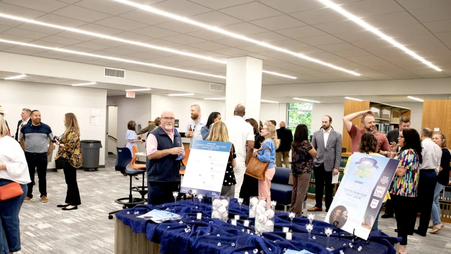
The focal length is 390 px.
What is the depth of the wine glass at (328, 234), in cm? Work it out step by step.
Endpoints: (328, 227), (330, 251)
Actual span ~ 15.7 cm
Apparent span = sqrt((330 - 328)**2 + (251 - 227)**2) = 24 px
Distance from the camera = focal length * actual span / apparent span = 390 * 15.7 / 24 = 255.1 cm
